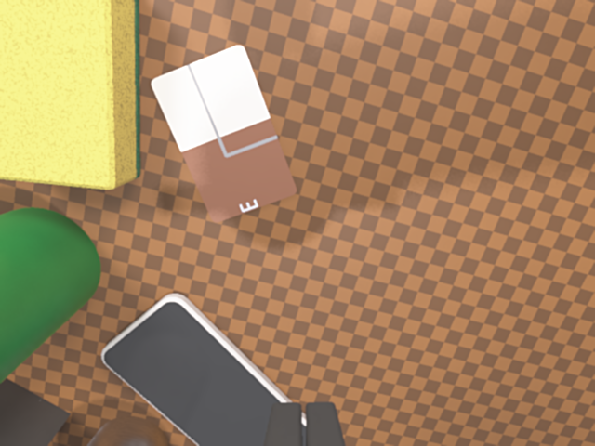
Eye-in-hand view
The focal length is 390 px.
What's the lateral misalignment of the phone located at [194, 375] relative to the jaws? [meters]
0.069 meters left
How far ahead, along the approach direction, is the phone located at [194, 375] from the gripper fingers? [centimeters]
13.3 centimeters
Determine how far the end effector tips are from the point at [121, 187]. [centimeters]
17.7 centimeters
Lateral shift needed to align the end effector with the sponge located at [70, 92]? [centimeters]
10.6 centimeters left
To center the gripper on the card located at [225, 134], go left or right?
left
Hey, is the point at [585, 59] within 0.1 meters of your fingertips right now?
no
